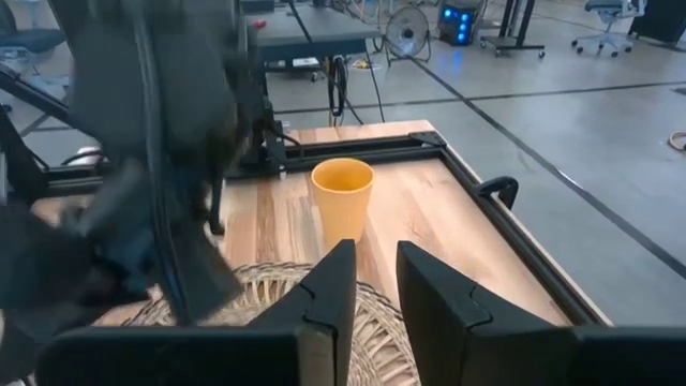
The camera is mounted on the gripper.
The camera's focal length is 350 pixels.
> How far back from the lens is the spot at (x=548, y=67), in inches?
160.6
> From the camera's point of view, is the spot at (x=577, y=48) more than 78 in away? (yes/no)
yes
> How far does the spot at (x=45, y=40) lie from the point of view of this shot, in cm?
291.2
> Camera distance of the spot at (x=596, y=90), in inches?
136.3
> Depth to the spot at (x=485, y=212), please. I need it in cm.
54.9
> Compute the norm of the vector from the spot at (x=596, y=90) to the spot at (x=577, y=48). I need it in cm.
168.8
